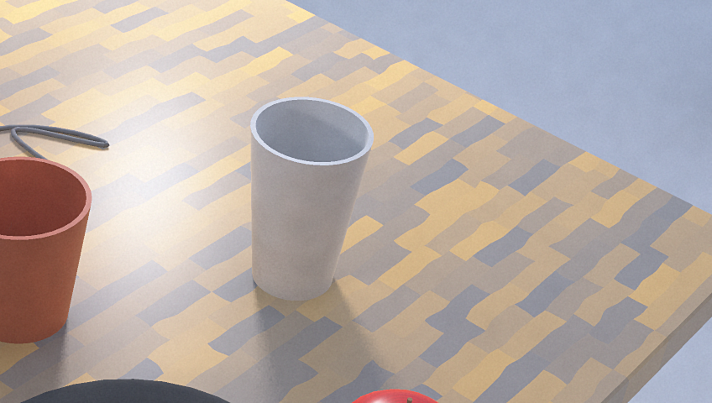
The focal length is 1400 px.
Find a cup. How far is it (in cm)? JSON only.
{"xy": [303, 191], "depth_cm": 79.9}
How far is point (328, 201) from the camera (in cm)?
80.7
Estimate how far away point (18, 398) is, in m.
0.759
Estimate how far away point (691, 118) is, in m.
2.512
